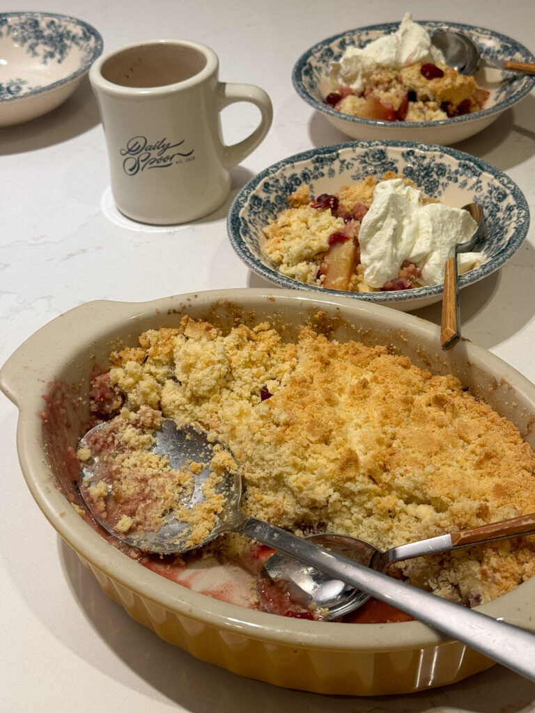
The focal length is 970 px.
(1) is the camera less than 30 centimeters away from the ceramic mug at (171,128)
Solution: Nope
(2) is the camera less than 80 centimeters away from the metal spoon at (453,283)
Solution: Yep
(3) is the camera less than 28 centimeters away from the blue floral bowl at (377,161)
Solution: Nope
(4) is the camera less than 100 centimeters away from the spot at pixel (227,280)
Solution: Yep
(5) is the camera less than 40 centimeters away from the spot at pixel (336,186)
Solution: Nope
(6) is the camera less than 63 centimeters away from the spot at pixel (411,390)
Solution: Yep
